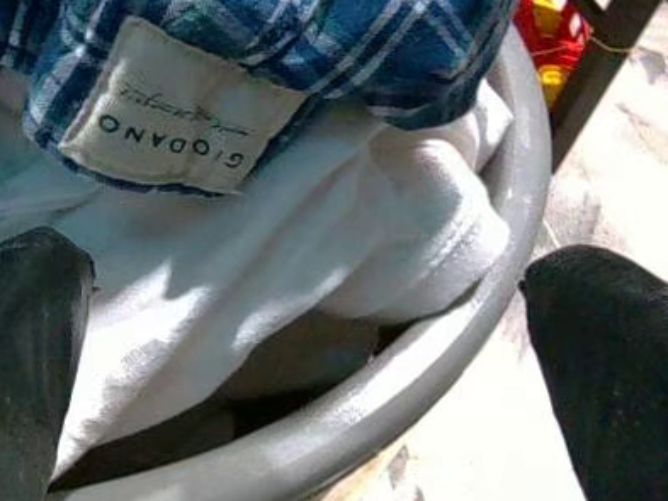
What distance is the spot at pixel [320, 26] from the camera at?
Depth: 0.105 m.
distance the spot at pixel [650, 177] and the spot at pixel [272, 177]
That's roughly 1.105 m.
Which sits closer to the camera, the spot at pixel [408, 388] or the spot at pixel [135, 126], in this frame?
The spot at pixel [135, 126], I think.
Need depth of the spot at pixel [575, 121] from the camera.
Its depth is about 0.998 m.
